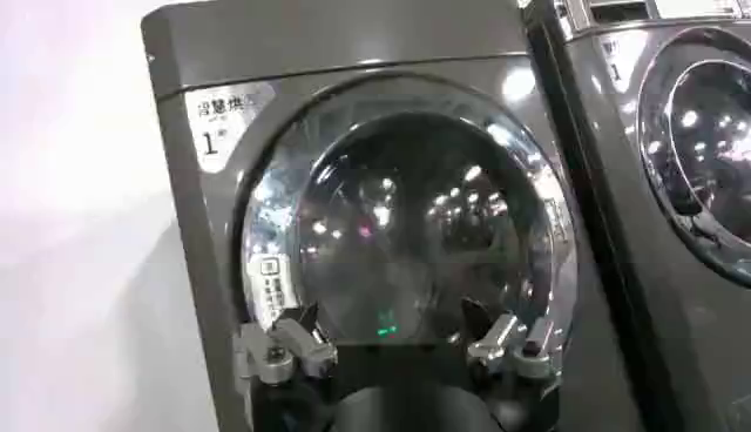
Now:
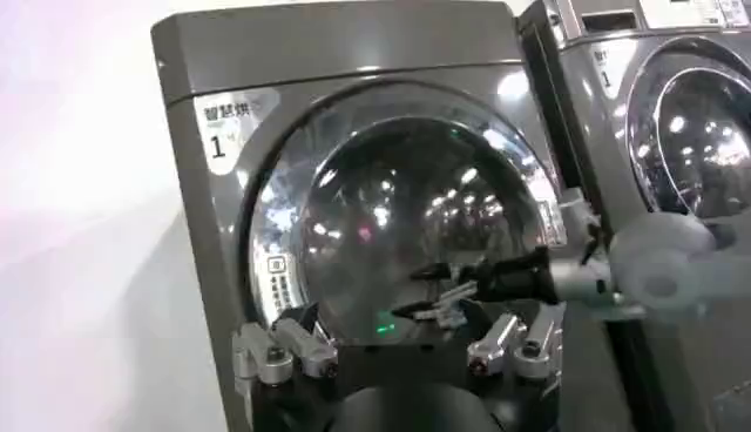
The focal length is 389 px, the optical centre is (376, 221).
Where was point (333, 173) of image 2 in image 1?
[331, 170]
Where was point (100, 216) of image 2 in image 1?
[97, 215]
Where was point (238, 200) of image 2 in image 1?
[231, 199]
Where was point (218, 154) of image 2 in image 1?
[210, 151]
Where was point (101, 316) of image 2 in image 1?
[99, 317]
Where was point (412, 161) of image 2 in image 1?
[414, 158]
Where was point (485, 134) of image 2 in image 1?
[489, 130]
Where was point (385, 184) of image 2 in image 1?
[386, 182]
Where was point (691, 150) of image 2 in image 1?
[705, 146]
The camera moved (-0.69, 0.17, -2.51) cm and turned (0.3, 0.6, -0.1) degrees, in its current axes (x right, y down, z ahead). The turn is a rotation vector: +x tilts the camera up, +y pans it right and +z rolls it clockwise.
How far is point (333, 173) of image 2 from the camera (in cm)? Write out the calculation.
Match in image 1: (331, 170)
Lens distortion: small
With the camera's turn undone = (331, 170) rotated by (-0.3, -0.6, 0.1) degrees = (327, 172)
Shift in x = 327 − 333 = -6 px, too small to triangulate
Estimated depth ≈ 62.1 cm
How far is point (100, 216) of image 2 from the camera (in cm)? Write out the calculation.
Match in image 1: (97, 215)
Lens distortion: small
With the camera's turn undone = (97, 215) rotated by (-0.3, -0.6, 0.1) degrees = (91, 217)
Shift in x = 91 − 100 = -9 px, too small to triangulate
Estimated depth ≈ 110.8 cm
